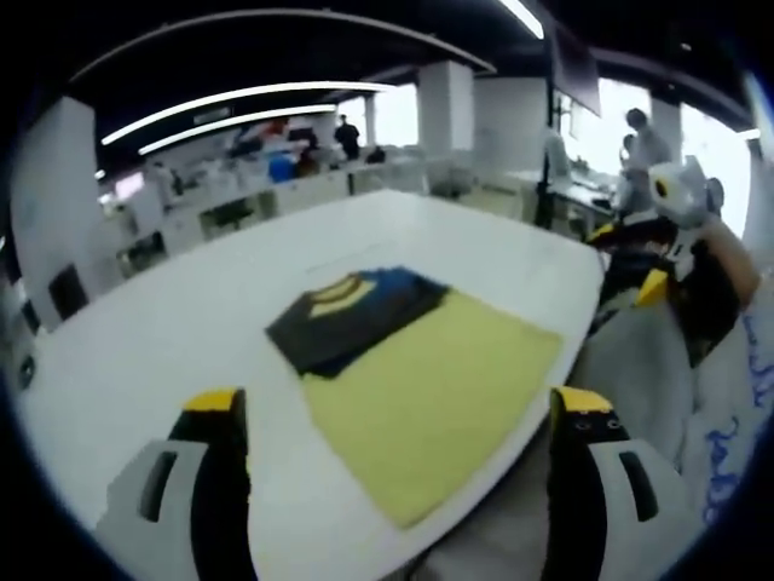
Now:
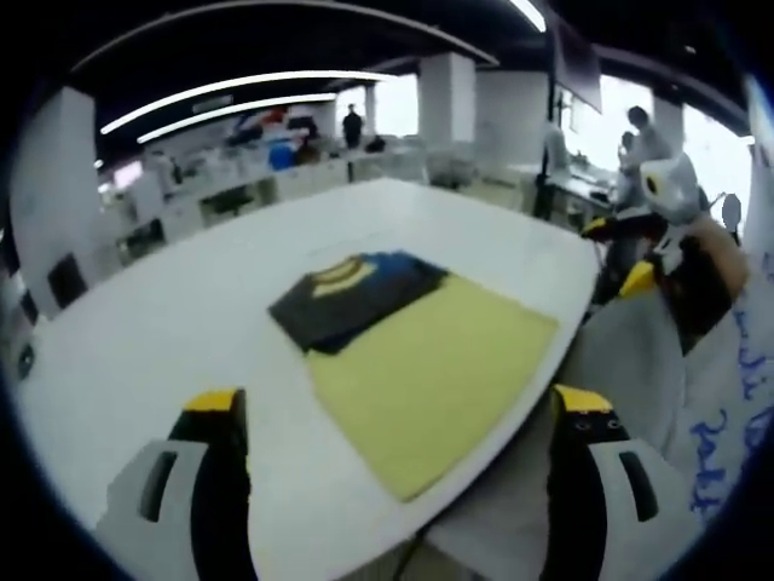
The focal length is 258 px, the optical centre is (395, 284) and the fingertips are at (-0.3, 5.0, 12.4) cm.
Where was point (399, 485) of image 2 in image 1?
[398, 511]
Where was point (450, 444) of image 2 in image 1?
[451, 470]
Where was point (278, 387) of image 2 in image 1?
[275, 411]
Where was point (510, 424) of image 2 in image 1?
[514, 446]
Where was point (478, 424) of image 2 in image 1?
[480, 447]
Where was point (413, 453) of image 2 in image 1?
[412, 479]
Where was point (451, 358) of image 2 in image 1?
[452, 380]
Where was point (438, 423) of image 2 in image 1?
[438, 448]
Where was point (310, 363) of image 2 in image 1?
[306, 386]
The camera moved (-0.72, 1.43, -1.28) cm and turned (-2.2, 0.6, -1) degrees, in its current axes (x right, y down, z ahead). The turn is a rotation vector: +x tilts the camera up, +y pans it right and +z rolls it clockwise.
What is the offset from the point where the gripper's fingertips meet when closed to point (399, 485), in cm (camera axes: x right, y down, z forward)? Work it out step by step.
Match in image 1: (398, 511)
Lens distortion: too large to triangulate
Estimated depth ≈ 20.3 cm
Right of the camera ≈ 0.5 cm
Down from the camera ≈ 20.3 cm
From the fingertips = (right, down, depth) - fingertips = (0.5, 20.3, 20.3) - (-0.3, 5.0, 12.4) = (0.8, 15.3, 7.9) cm
Between the fingers? no
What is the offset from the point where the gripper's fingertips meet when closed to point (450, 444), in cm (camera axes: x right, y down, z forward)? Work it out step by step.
Match in image 1: (451, 470)
Lens distortion: too large to triangulate
Estimated depth ≈ 24.0 cm
Right of the camera ≈ 6.1 cm
Down from the camera ≈ 17.7 cm
From the fingertips = (right, down, depth) - fingertips = (6.1, 17.7, 24.0) - (-0.3, 5.0, 12.4) = (6.4, 12.7, 11.6) cm
Between the fingers? no
